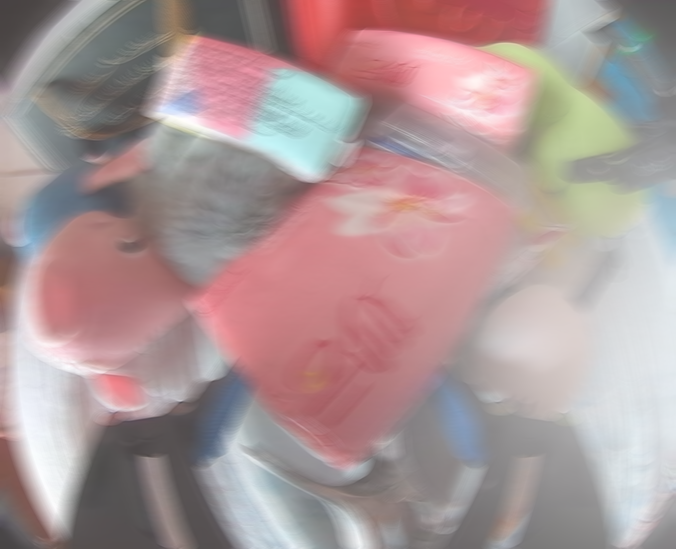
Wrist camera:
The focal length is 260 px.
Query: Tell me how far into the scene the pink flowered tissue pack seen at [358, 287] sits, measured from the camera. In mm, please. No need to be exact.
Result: 84mm
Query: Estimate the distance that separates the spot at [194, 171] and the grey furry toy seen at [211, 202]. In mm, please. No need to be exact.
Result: 19mm
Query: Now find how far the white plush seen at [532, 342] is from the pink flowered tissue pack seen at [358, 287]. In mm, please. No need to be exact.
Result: 74mm
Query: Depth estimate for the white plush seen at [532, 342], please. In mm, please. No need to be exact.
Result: 80mm
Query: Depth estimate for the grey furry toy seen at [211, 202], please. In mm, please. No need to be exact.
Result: 94mm
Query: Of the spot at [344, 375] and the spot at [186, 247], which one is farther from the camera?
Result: the spot at [186, 247]
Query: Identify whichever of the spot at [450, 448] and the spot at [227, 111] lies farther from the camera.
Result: the spot at [450, 448]
